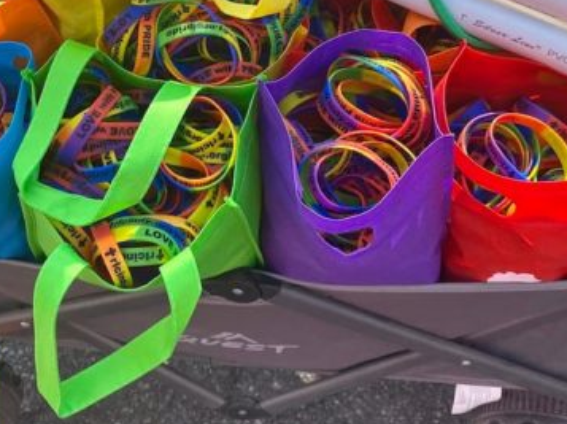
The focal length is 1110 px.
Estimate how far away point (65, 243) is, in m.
0.903
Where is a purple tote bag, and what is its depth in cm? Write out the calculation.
Position in the image: (388, 219)
Edges: (331, 38), (369, 283)
Size in pixels = sqrt((369 - 331)^2 + (283 - 38)^2) = 248 px
Actual size ≈ 20.1 cm
Depth = focal length * actual size / size in pixels = 1110 * 20.1 / 248 = 90.0 cm
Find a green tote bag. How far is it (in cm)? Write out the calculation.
Position in the image: (118, 197)
Edges: (92, 404), (146, 80)
Size in pixels = sqrt((146 - 92)^2 + (404 - 80)^2) = 328 px
Actual size ≈ 26.2 cm
Depth = focal length * actual size / size in pixels = 1110 * 26.2 / 328 = 88.7 cm
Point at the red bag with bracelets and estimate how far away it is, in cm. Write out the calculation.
Position in the image: (529, 170)
Edges: (507, 57), (550, 278)
Size in pixels = sqrt((550 - 507)^2 + (278 - 57)^2) = 225 px
Actual size ≈ 18.7 cm
Depth = focal length * actual size / size in pixels = 1110 * 18.7 / 225 = 92.3 cm
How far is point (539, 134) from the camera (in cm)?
94.3
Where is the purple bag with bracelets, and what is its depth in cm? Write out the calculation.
Position in the image: (354, 164)
Edges: (354, 285), (358, 30)
Size in pixels = sqrt((358 - 354)^2 + (285 - 30)^2) = 255 px
Actual size ≈ 21.3 cm
Depth = focal length * actual size / size in pixels = 1110 * 21.3 / 255 = 92.7 cm
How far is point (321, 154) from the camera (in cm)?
93.7
